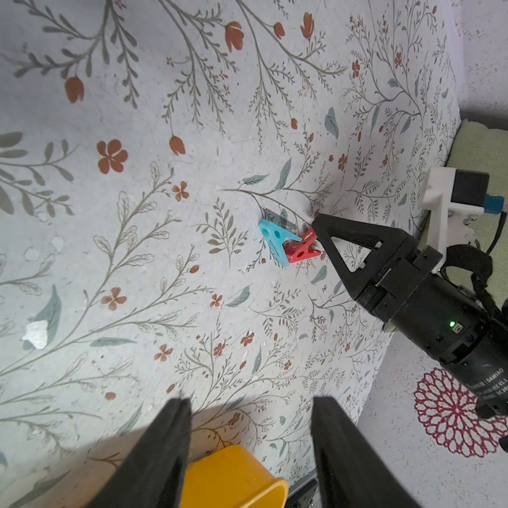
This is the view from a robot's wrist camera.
Prompt: Left or right: which way must the jaws travel to line up with the red plastic clothespin near (299, 251)?
Response: right

Prompt: Left or right: which way must the jaws travel to line up with the teal-blue plastic clothespin near (276, 235)?
Response: right

Prompt: If the gripper moves 29 cm in the direction it points, is it still short of the red plastic clothespin near (299, 251), or not?
Response: no

Prompt: Where along the depth axis is the teal-blue plastic clothespin near (276, 235), counting from the camera?
Response: ~24.9 cm

